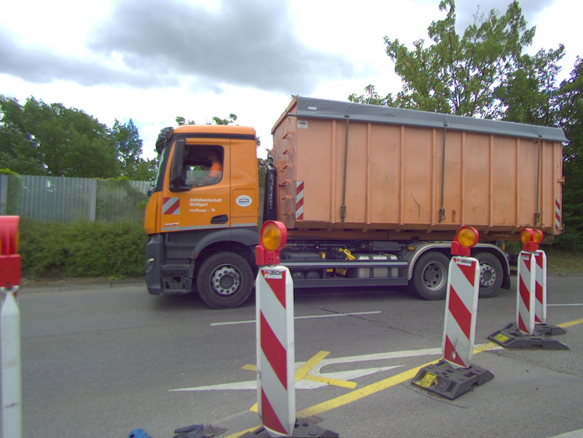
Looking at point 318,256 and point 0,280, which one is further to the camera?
point 0,280

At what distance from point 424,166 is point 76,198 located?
9.28 meters

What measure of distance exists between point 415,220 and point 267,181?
3143mm

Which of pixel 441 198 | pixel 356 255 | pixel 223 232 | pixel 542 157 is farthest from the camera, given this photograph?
pixel 542 157

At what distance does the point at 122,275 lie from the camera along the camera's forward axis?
28.3 ft

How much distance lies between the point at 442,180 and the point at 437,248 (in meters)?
1.37

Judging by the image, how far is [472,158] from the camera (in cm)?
772

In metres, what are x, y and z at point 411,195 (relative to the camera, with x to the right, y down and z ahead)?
(2.49, -0.46, 7.35)

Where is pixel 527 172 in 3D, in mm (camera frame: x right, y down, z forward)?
(5446, -1042, 8073)

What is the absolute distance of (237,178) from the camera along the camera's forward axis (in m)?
6.54

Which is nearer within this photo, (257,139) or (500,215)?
(257,139)

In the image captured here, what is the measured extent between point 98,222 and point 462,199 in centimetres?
888

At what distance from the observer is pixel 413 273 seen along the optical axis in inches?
286

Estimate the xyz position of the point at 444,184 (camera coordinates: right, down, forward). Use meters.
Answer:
(3.28, -0.70, 7.53)

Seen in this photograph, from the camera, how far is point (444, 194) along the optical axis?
752 centimetres

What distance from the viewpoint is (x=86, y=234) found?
364 inches

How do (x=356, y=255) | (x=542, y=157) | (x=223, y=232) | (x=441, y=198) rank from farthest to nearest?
(x=542, y=157)
(x=441, y=198)
(x=356, y=255)
(x=223, y=232)

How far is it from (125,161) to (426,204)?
33.7 m

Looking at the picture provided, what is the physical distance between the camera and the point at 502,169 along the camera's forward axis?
7.89m

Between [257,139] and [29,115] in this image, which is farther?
[29,115]

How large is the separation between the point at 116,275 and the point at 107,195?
10.1 feet

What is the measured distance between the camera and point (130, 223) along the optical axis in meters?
9.58

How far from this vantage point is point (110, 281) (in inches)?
330
